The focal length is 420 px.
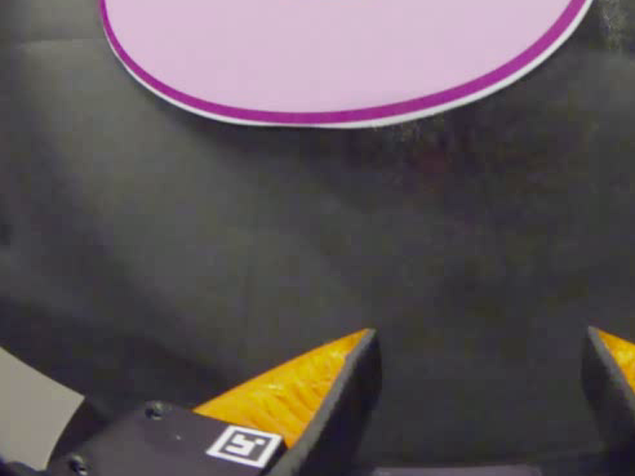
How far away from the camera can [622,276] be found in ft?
0.64

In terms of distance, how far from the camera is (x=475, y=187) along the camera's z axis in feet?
0.61

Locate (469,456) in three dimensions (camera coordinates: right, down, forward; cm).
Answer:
(10.8, 23.0, 31.9)

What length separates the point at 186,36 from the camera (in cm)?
18.6

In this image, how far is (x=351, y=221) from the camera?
0.700 feet

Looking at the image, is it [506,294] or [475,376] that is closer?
[506,294]

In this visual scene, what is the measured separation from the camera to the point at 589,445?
0.29 metres

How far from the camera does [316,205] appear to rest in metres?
0.21

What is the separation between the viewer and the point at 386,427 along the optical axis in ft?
1.01

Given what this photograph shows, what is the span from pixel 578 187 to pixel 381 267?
113 millimetres

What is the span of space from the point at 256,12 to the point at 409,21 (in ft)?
0.24

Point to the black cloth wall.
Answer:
[485,240]

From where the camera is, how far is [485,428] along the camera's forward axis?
0.955 ft

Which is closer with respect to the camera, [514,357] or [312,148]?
[312,148]

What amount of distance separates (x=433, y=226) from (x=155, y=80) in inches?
6.77

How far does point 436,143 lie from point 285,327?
0.16 metres

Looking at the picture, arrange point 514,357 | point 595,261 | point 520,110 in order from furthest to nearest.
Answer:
point 514,357, point 595,261, point 520,110

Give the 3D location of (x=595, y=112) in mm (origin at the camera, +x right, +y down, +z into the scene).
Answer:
(122, -64, 151)
